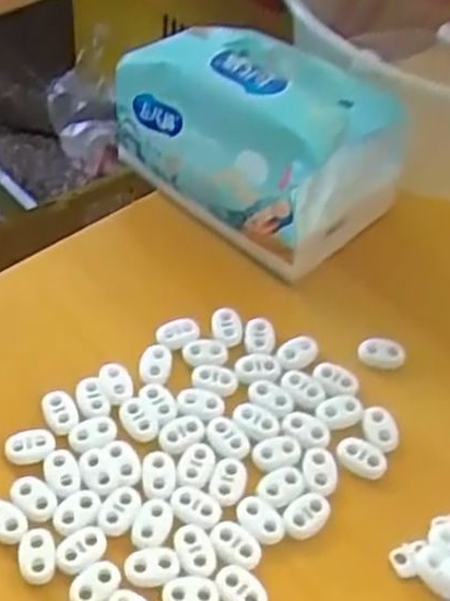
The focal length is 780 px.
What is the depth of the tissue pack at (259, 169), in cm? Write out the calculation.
Endpoints: (129, 51), (373, 222)
Physical size ≈ 16.6 cm
Apparent size = √((373 − 129)² + (222 − 51)²) = 298 px
Depth = focal length × physical size / apparent size = 780 × 16.6 / 298 = 43.4 cm
